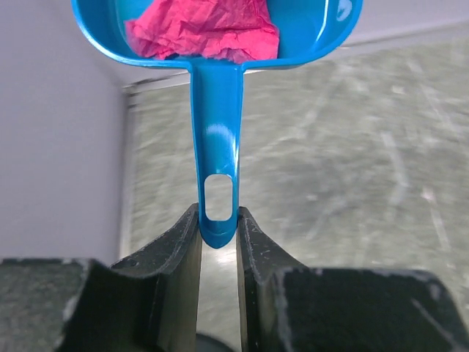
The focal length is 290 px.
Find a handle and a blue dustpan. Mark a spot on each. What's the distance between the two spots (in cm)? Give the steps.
Handle: at (215, 81), depth ≈ 11.2 cm
Blue dustpan: at (313, 26), depth ≈ 12.4 cm
Difference across the image ≈ 5.0 cm
Depth difference = 12.4 - 11.2 = 1.2 cm
Distance = sqrt(difference across the image^2 + depth difference^2) = sqrt(5.0^2 + 1.2^2) = 5.1 cm
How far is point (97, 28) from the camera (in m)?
0.11
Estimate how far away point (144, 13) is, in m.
0.12
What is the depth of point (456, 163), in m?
0.45
